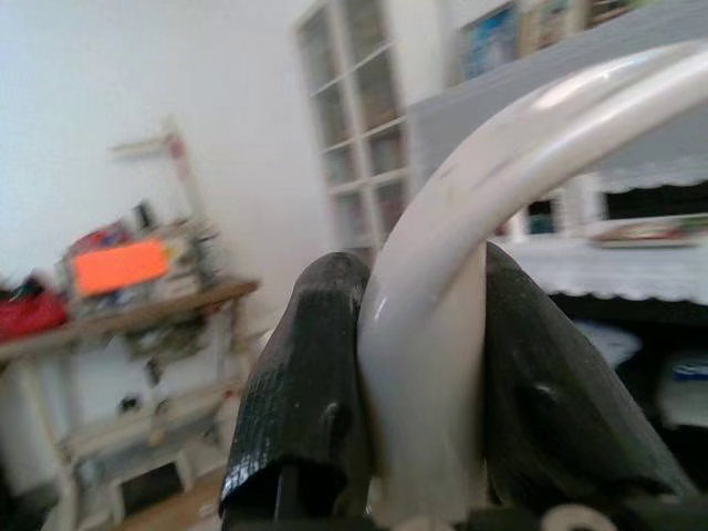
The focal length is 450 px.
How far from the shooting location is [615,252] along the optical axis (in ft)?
2.875

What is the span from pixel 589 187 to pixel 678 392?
451mm

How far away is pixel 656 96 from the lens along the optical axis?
0.077 metres

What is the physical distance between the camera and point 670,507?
68 millimetres

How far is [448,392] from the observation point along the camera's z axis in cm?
6.3

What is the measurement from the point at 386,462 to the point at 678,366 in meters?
1.006

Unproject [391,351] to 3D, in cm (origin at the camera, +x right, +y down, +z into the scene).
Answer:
(0.5, 1.3, 6.2)

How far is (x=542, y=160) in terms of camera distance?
0.255 ft

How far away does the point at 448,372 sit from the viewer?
0.062 metres

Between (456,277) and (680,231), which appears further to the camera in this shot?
(680,231)

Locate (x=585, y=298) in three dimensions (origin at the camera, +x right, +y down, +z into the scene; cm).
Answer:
(47.8, 7.9, 92.4)

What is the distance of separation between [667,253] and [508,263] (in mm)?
918

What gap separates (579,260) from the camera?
36.45 inches

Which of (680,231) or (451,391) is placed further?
(680,231)

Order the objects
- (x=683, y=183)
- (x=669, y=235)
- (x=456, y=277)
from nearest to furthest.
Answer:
(x=456, y=277), (x=669, y=235), (x=683, y=183)

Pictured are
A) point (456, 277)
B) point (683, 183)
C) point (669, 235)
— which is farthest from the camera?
point (683, 183)

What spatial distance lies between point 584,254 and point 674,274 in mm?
157

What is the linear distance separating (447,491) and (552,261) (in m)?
0.993

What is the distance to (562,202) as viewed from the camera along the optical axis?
1.041 meters

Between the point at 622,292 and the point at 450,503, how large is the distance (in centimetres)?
94.9

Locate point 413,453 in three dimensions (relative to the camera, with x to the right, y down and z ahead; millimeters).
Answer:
(9, 29, 66)

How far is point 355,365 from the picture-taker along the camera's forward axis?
0.212 ft
